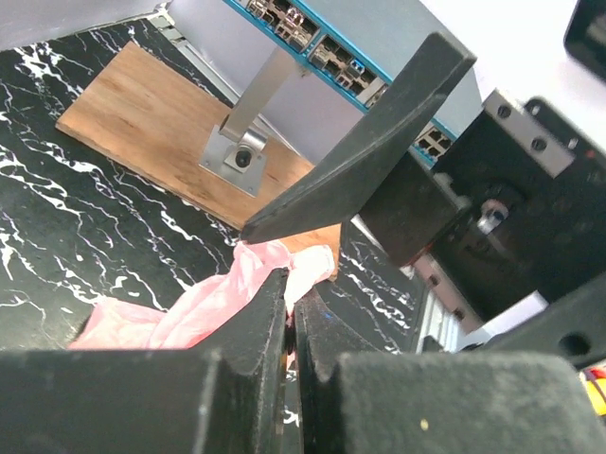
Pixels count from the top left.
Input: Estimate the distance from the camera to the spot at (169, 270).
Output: 19.2 inches
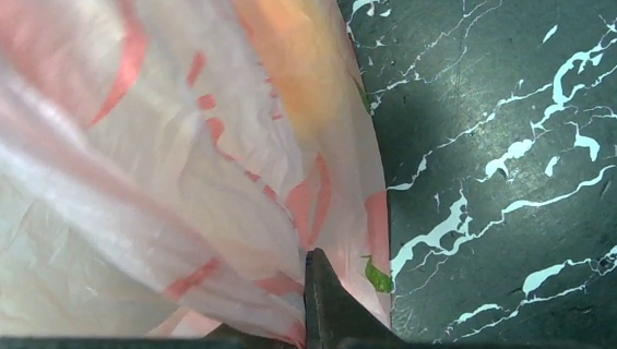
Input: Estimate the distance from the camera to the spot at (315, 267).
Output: 4.8 inches
